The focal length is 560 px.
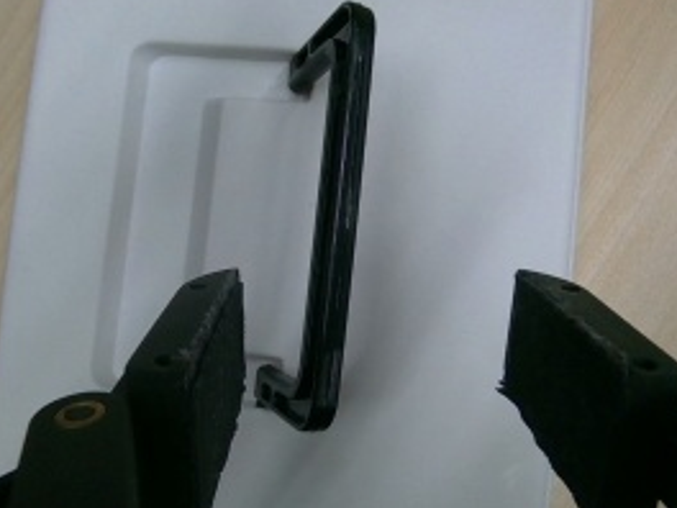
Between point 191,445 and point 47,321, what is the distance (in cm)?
12.4

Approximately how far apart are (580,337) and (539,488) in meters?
0.11

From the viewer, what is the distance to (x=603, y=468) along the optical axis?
74 mm

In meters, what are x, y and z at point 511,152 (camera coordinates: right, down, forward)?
(0.053, -0.031, 0.173)

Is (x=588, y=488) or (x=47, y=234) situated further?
(x=47, y=234)

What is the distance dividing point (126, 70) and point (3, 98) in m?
0.06

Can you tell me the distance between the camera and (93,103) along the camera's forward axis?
0.584 ft

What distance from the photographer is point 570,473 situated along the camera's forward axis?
0.08 m

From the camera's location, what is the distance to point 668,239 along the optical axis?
7.52 inches

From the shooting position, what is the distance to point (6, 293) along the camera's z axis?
17.4cm

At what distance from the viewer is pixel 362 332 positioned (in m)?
0.17

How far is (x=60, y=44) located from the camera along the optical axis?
0.18 m

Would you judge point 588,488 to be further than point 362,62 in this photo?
No

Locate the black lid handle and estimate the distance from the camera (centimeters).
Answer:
(337, 209), 13.0 centimeters

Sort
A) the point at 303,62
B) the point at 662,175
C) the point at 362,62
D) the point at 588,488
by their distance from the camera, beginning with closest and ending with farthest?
the point at 588,488 → the point at 362,62 → the point at 303,62 → the point at 662,175

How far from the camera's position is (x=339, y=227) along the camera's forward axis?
130 millimetres

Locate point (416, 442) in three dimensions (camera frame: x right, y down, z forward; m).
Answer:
(0.024, 0.057, 0.168)

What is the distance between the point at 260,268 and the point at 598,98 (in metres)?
0.13
